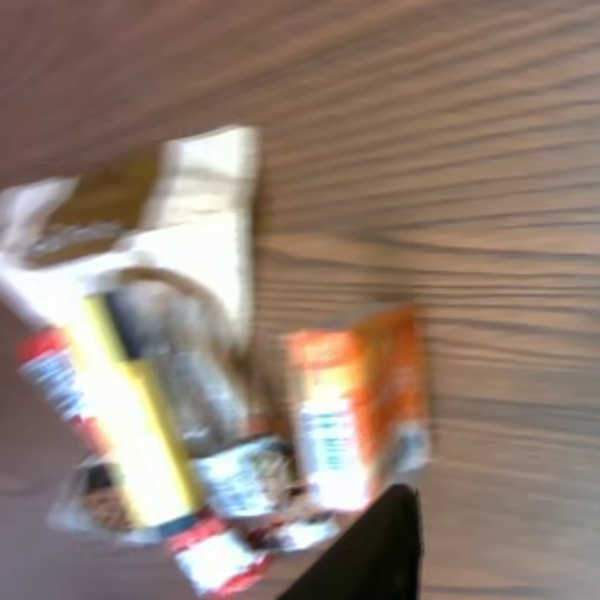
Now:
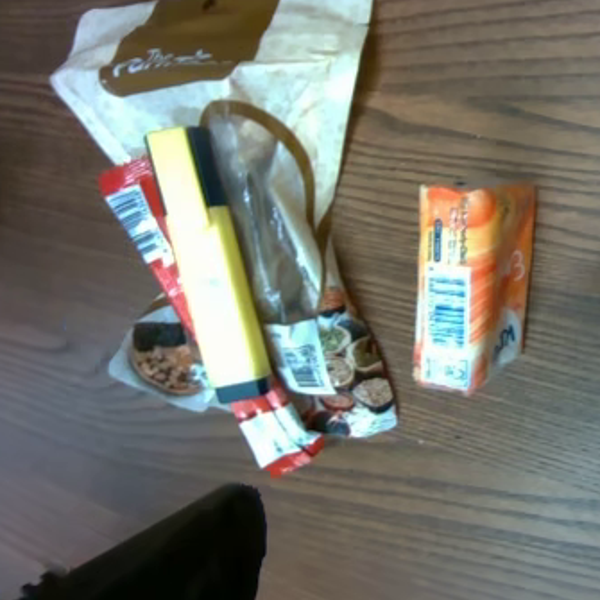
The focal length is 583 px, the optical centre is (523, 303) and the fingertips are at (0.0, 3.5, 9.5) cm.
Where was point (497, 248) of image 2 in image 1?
[373, 376]
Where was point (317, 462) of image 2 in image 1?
[271, 575]
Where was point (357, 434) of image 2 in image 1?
[301, 545]
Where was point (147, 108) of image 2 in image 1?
[68, 277]
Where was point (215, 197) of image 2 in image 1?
[132, 353]
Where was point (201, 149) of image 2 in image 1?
[113, 312]
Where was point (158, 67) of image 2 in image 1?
[72, 239]
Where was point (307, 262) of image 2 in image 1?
[230, 394]
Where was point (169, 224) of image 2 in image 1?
[89, 383]
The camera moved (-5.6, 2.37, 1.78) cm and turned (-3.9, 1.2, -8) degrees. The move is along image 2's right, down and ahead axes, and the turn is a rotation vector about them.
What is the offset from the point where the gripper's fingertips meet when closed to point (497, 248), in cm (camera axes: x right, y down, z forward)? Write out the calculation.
In image 1: (373, 376)
Lens distortion: small
Without the rotation = (373, 376) rotated by (3.9, -1.2, 8) degrees = (355, 314)
Shift in x = 355 - 497 = -142 px
Pixels from centre = 355 - 523 = -168 px
Depth = (focal length * move right - pixels from centre * move ahead) / shift = (583 * (-5.6) - (-168) * 1.78) / (-142) = (-3264.8 - (-299.04)) / (-142) = -2965.76 / (-142) = 20.9 cm
Right of the camera = (x - centre x) * depth / focal length = (497 - 523) * 20.9 / 583 = -0.9 cm
Down from the camera = (y - centre y) * depth / focal length = (248 - 303) * 20.9 / 583 = -2.0 cm
Offset = (right, down, depth) - fingertips = (-0.9, -2.0, 20.9) - (0.0, 3.5, 9.5) = (-0.9, -5.5, 11.4) cm
Between the fingers? no
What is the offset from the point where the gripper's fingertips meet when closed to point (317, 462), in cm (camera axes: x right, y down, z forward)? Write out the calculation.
In image 1: (271, 575)
Lens distortion: small
Without the rotation = (271, 575) rotated by (3.9, -1.2, 8) degrees = (231, 493)
Shift in x = 231 - 317 = -86 px
Pixels from centre = 231 - 523 = -292 px
Depth = (focal length * move right - pixels from centre * move ahead) / shift = (583 * (-5.6) - (-292) * 1.78) / (-86) = (-3264.8 - (-519.76)) / (-86) = -2745.04 / (-86) = 31.9 cm
Right of the camera = (x - centre x) * depth / focal length = (317 - 523) * 31.9 / 583 = -11.3 cm
Down from the camera = (y - centre y) * depth / focal length = (462 - 303) * 31.9 / 583 = 8.7 cm
Offset = (right, down, depth) - fingertips = (-11.3, 8.7, 31.9) - (0.0, 3.5, 9.5) = (-11.3, 5.2, 22.4) cm
Between the fingers? no
